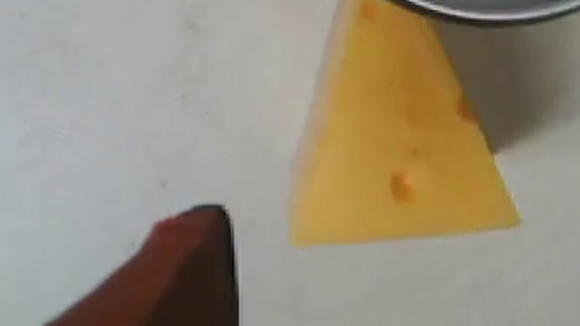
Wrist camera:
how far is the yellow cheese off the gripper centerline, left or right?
left: 0.6 centimeters
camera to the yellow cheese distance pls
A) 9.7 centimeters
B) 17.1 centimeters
B
